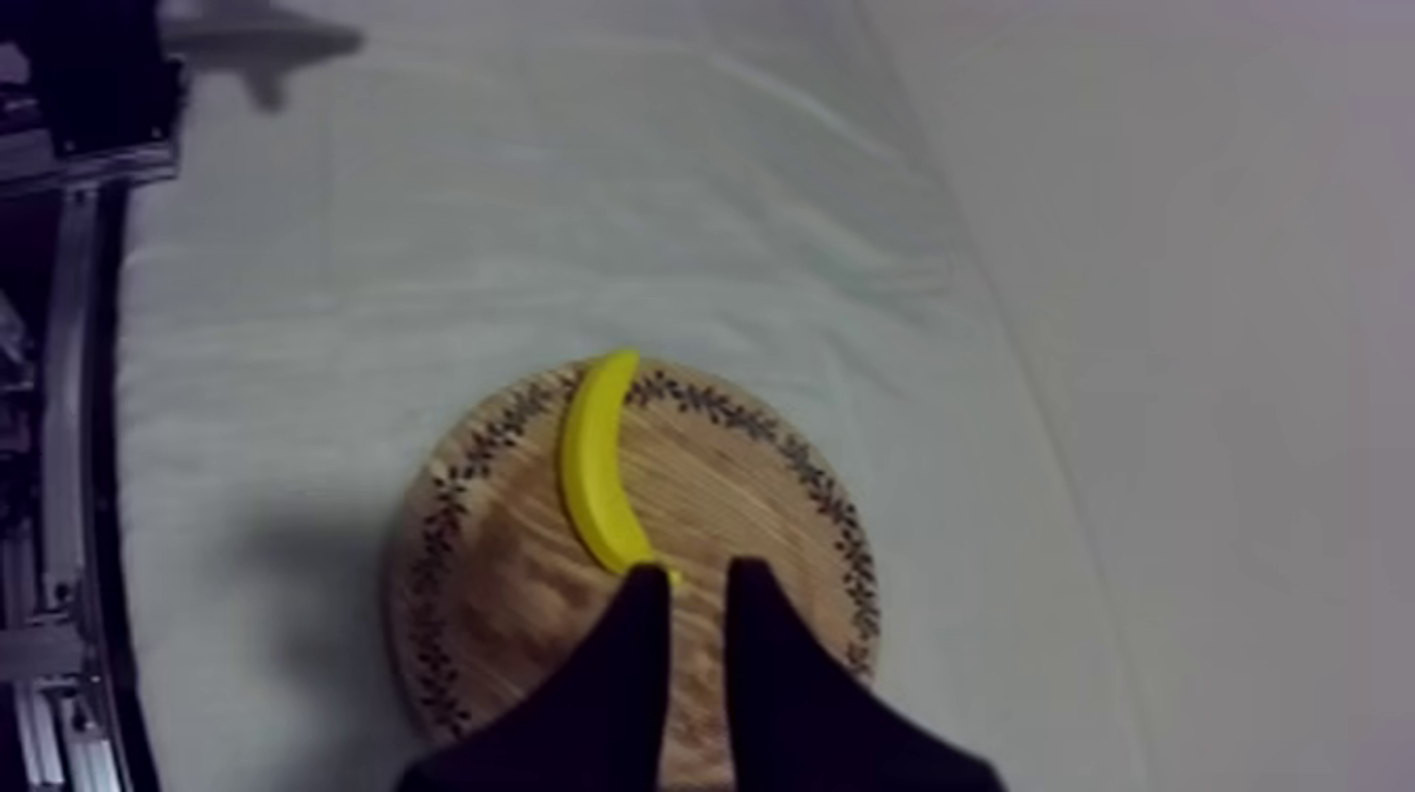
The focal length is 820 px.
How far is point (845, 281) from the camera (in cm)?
62.8
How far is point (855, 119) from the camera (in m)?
0.708
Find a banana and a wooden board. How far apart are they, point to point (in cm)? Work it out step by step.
Banana: at (601, 512), depth ≈ 44.8 cm
Wooden board: at (497, 584), depth ≈ 44.0 cm
Gap in the image plane ≈ 7.2 cm
Depth gap = 44.8 - 44.0 = 0.8 cm
Total distance = √(gap in the image plane² + depth gap²) = √(7.2² + 0.8²) = 7.2 cm
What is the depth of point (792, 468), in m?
0.536
